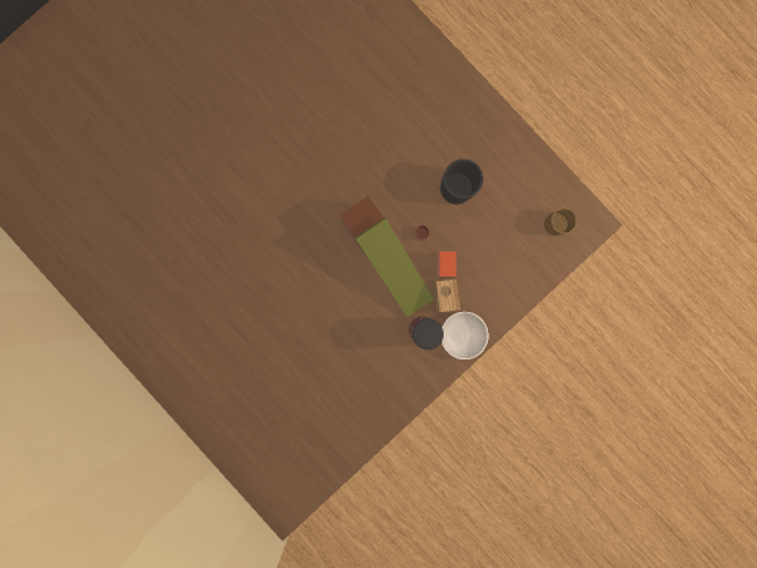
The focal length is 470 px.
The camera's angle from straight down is 2°.
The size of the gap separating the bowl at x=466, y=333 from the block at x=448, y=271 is 8.2 centimetres.
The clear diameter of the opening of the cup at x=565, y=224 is 5.4 centimetres.
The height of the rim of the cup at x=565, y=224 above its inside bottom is 4.5 centimetres.
